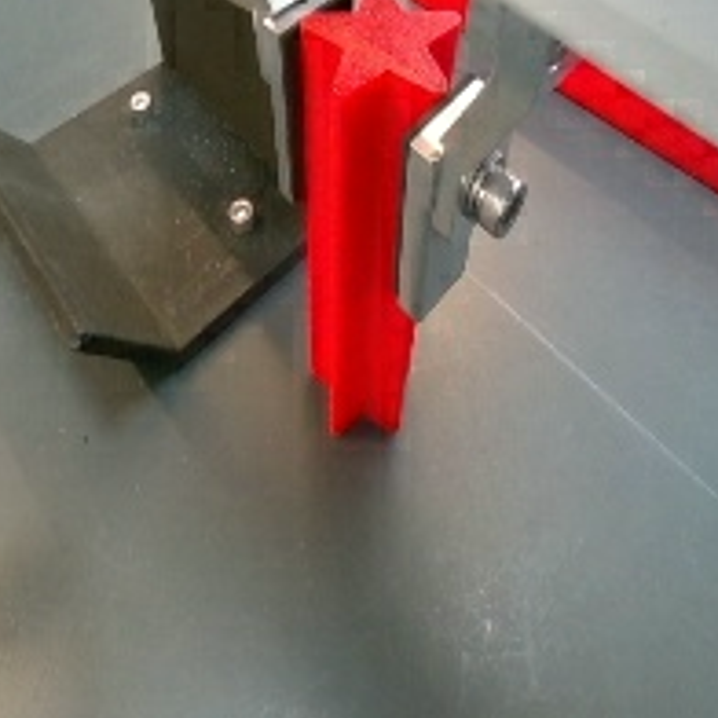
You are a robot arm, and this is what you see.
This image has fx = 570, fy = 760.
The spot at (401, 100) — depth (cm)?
12.5 cm or so.

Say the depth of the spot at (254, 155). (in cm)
Approximately 24.3 cm.

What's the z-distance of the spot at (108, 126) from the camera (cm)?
The camera is 25.1 cm from the spot at (108, 126).

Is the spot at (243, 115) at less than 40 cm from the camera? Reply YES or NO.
YES

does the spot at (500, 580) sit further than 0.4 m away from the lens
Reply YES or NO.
NO

